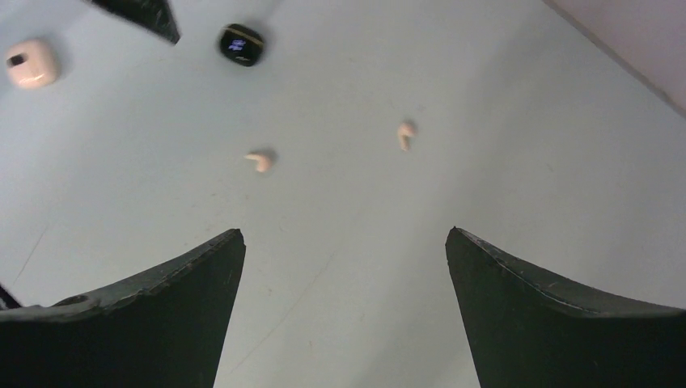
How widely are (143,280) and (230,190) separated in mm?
320

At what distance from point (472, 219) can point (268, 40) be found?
33.1 centimetres

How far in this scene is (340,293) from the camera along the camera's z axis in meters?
0.389

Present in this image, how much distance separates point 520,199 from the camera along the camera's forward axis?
1.379ft

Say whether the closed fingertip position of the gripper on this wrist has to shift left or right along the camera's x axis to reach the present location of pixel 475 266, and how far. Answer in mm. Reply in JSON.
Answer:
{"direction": "right", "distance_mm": 44}

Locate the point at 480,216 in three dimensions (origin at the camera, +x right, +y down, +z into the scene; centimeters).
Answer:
(16.0, 2.5, 41.4)

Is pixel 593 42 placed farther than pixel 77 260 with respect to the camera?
Yes

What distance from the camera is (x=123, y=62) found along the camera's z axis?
1.357ft

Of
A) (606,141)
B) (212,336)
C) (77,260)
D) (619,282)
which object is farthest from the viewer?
(606,141)

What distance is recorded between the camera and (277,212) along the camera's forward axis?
398mm

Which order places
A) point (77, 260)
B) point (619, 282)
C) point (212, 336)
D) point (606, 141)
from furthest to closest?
point (606, 141) → point (619, 282) → point (77, 260) → point (212, 336)

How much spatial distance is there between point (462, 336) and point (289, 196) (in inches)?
9.95

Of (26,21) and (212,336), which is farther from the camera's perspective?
(26,21)

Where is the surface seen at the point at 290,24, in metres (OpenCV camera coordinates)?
(-0.069, -0.216, 0.437)

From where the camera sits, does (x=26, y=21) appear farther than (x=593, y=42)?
No

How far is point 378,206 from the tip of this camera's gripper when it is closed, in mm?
261

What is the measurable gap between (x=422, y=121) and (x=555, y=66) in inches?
7.87

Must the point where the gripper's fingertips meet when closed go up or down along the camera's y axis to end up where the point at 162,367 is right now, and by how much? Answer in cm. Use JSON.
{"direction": "down", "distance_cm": 2.5}

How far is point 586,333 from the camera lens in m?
0.063

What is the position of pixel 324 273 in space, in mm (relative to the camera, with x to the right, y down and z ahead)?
(-24, 88, 391)

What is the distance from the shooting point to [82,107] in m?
0.402

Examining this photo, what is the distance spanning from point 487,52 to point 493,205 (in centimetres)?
20.1

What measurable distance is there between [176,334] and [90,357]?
3.1cm

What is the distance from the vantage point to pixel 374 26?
44.5cm

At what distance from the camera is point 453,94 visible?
437 millimetres

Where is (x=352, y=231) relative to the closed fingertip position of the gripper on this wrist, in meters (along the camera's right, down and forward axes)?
(0.008, 0.024, 0.251)

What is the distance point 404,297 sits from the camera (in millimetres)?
393
